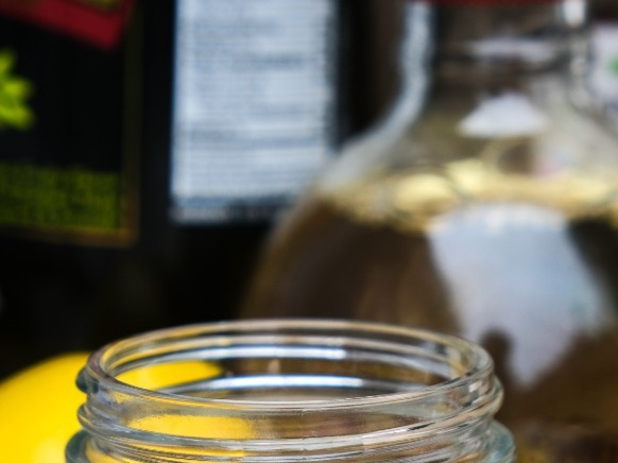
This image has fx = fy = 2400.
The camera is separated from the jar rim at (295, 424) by 34.2 cm.
